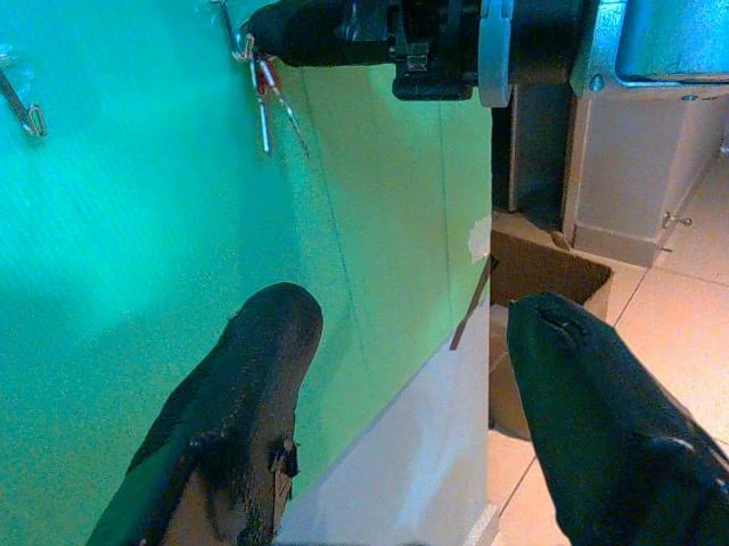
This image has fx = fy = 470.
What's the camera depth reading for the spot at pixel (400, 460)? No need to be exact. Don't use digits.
four hundred fifty-six millimetres
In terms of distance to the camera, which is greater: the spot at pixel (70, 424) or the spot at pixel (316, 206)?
the spot at pixel (316, 206)
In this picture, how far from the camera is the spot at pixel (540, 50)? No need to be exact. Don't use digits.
one hundred fifty-six millimetres
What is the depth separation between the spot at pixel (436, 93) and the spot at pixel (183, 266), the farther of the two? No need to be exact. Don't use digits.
thirty-five millimetres
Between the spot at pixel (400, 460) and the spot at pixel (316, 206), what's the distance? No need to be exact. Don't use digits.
two hundred ninety-seven millimetres
